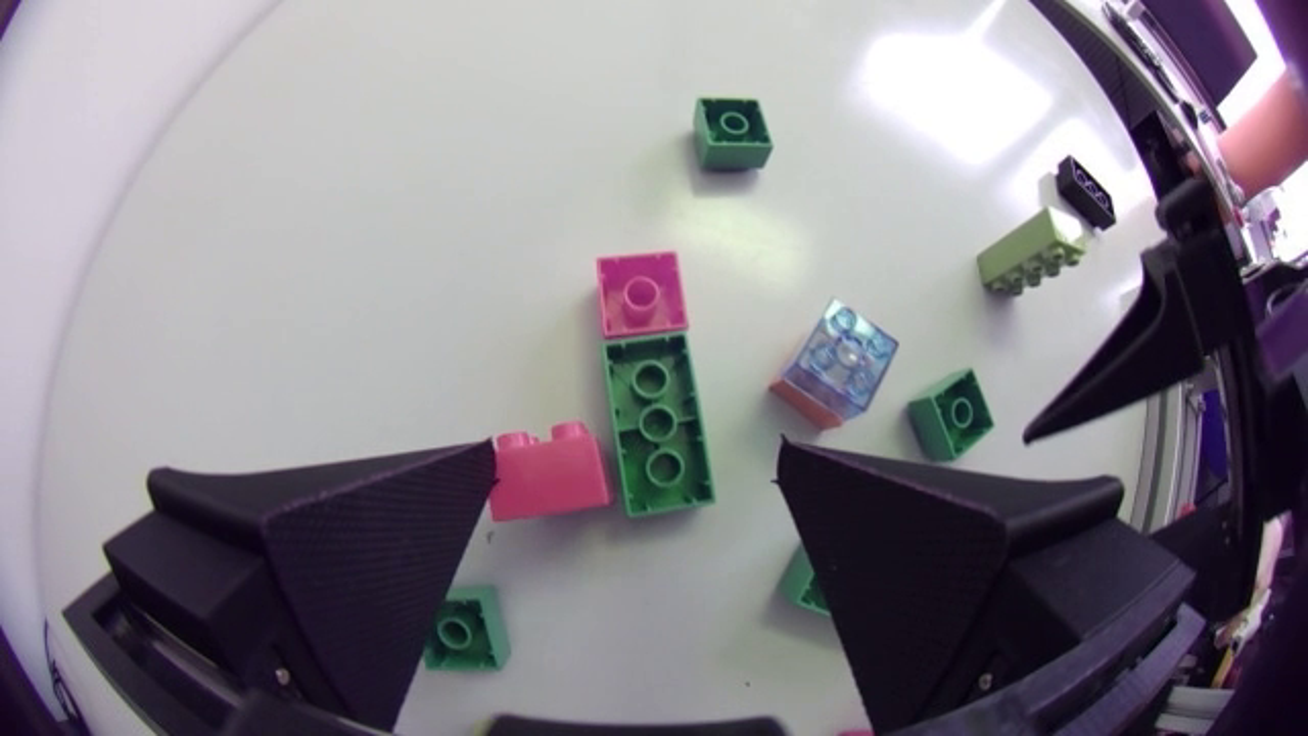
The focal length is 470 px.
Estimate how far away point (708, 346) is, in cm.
18.8
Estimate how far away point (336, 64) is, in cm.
23.4
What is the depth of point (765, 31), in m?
0.245
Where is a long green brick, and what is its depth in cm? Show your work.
Location: (665, 477)
Endpoints: (644, 338), (670, 510)
Size in the image = √((670 - 644)² + (510 - 338)²) = 174 px
Physical size ≈ 6.3 cm
Depth = focal length × physical size / size in the image = 470 × 6.3 / 174 = 17.0 cm
